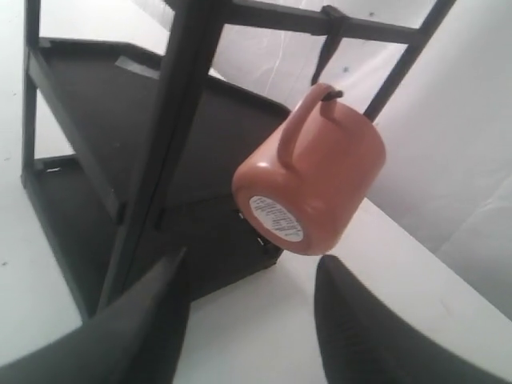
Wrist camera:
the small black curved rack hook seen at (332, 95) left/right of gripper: right
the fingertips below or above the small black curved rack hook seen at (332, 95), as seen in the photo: below
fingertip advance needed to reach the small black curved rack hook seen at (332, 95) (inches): 6.3
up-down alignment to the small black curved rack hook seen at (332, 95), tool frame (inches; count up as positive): 1.2
